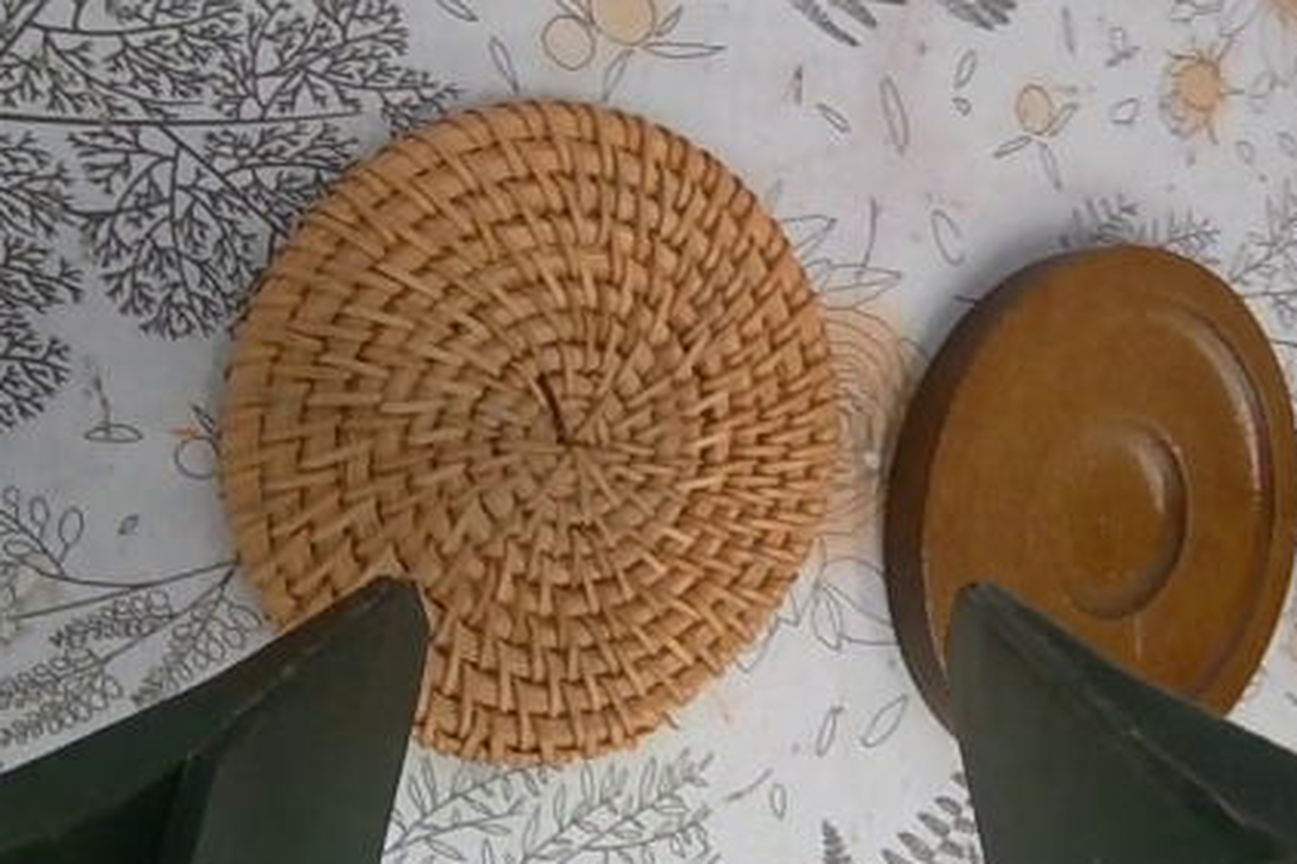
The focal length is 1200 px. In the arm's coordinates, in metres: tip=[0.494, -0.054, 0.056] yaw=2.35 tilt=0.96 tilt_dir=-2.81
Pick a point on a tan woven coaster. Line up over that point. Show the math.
Tan woven coaster: at (530, 379)
Where the gripper would land: (555, 569)
Offset right in the picture ≈ -0.004 m
Offset up in the picture ≈ 0.028 m
Picture right, in the arm's axes = (cos(yaw), sin(yaw)) = (cos(2.35), sin(2.35)) = (-0.703, 0.711)
Picture up, in the arm's axes = (-sin(yaw), cos(yaw)) = (-0.711, -0.703)
Move = offset right × picture right + offset up × picture up = -0.004 × (-0.703, 0.711) + 0.028 × (-0.711, -0.703) = (-0.017, -0.023) m
Target = tip + move = (0.494, -0.054) + (-0.017, -0.023) = (0.477, -0.077) m
Length of the move = √((-0.017)² + (-0.023)²) = 0.029 m
Lined up already (within 0.02 m)? 0.029 ≥ 0.02, so no
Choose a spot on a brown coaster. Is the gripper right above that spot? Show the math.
Brown coaster: at (1095, 453)
Where the gripper would land: (555, 569)
Offset right in the picture ≈ 0.114 m
Offset up in the picture ≈ 0.014 m
Picture right, in the arm's axes = (cos(yaw), sin(yaw)) = (cos(2.35), sin(2.35)) = (-0.703, 0.711)
Picture up, in the arm's axes = (-sin(yaw), cos(yaw)) = (-0.711, -0.703)
Move = offset right × picture right + offset up × picture up = 0.114 × (-0.703, 0.711) + 0.014 × (-0.711, -0.703) = (-0.090, 0.071) m
Target = tip + move = (0.494, -0.054) + (-0.090, 0.071) = (0.404, 0.017) m
Length of the move = √((-0.090)² + 0.071²) = 0.115 m
Lined up (within 0.02 m)? 0.115 ≥ 0.02, so no
